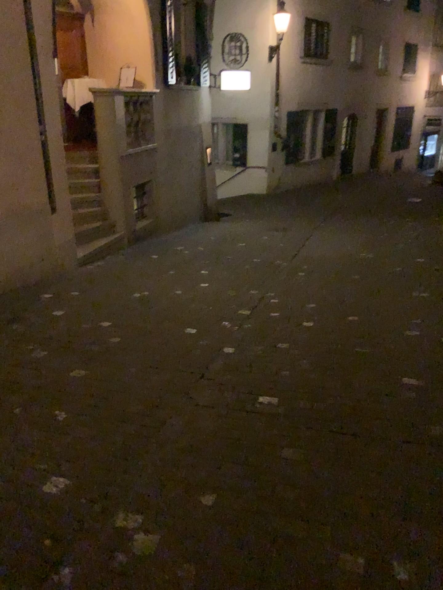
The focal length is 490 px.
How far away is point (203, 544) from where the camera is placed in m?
1.82

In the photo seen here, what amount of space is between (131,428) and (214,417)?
473mm

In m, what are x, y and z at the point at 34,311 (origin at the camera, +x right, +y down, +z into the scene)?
(-1.67, 0.20, 4.41)

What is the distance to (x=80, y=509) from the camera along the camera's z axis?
2016 mm

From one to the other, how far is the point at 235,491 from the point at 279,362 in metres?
1.55

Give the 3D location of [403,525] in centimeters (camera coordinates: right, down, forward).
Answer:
(72, 93, 194)

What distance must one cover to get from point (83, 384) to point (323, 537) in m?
1.80

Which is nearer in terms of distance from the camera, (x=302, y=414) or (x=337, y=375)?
(x=302, y=414)

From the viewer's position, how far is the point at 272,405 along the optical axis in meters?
2.95

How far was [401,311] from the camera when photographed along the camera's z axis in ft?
15.5

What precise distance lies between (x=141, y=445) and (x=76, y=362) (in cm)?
115

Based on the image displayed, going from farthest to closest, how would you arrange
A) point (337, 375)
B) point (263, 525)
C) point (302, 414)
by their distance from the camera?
point (337, 375) > point (302, 414) > point (263, 525)

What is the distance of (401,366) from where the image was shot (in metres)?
3.53

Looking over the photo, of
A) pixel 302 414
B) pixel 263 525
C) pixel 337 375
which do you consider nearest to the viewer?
pixel 263 525

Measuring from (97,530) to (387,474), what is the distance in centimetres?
130

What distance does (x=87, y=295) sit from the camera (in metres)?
4.96

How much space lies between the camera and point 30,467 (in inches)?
89.1

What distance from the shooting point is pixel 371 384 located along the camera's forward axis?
323 centimetres

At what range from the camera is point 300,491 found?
2.14 metres

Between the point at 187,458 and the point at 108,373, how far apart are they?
1.11m

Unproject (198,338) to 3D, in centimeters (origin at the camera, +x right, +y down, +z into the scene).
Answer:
(-18, 41, 403)
